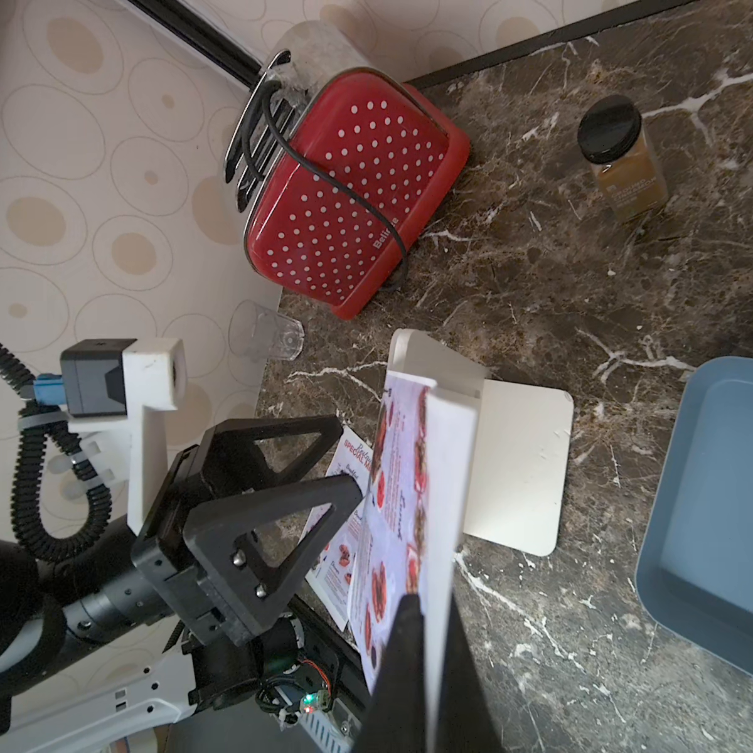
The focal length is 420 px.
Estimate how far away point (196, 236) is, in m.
0.704
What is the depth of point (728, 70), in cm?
36.0
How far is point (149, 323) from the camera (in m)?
0.673
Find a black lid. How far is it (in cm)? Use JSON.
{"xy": [610, 127], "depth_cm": 30.7}
